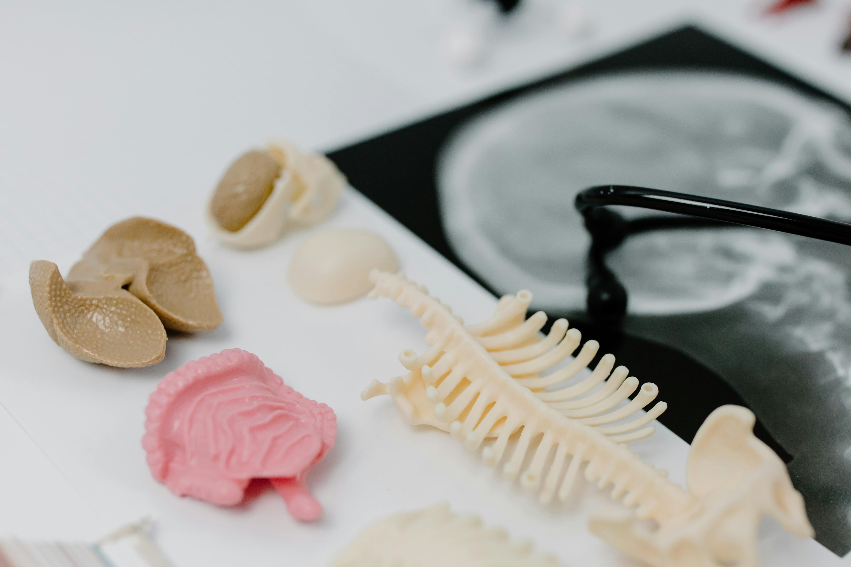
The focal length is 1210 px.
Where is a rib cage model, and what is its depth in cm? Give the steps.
Pixel: (509, 402)
Edges: (371, 295), (688, 494)
Size in pixels = √((688 - 371)² + (494 - 295)²) = 374 px
True size ≈ 9.0 cm
Depth = focal length · true size / size in pixels = 1210 · 9.0 / 374 = 29.1 cm
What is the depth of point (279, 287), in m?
0.336
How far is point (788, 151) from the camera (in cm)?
39.7
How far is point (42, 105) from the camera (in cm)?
40.3
